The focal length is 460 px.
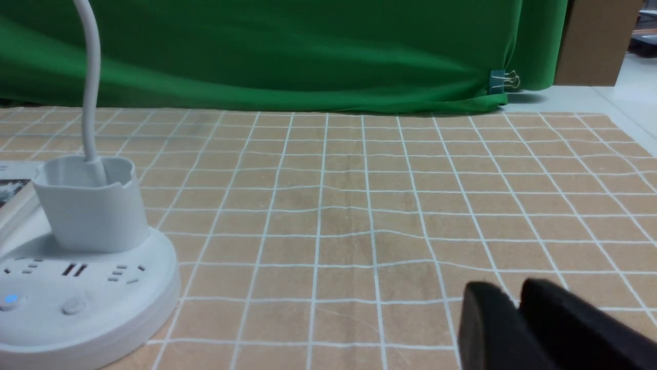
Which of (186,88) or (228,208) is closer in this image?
(228,208)

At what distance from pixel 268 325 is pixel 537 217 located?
0.265 m

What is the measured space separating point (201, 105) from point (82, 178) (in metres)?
0.302

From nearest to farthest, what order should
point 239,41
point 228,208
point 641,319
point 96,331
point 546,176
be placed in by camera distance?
point 96,331, point 641,319, point 228,208, point 546,176, point 239,41

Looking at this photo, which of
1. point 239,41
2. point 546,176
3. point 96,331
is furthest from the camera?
point 239,41

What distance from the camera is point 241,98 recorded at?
23.81 inches

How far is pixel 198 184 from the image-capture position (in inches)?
17.65

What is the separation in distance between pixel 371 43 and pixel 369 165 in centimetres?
18.0

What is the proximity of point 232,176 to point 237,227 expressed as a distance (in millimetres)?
86

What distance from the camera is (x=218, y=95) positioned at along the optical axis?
1.979 feet

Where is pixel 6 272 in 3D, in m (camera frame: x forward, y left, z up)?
(0.290, 0.201, -0.052)

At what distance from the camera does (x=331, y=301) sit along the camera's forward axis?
326mm

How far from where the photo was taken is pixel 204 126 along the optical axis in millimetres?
551

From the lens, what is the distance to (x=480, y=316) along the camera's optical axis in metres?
0.101

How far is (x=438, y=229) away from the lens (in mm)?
402

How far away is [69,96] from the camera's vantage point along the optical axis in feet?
2.032

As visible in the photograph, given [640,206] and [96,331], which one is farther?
[640,206]

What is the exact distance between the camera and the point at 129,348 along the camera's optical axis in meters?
0.279

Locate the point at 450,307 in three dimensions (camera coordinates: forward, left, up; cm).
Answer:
(32.8, -8.6, -8.3)

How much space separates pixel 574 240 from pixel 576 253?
0.058 ft

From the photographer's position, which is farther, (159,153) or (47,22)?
(47,22)

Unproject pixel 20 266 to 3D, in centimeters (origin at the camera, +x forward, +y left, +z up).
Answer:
(29.4, 19.4, -4.8)

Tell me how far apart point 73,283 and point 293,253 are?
0.153 m
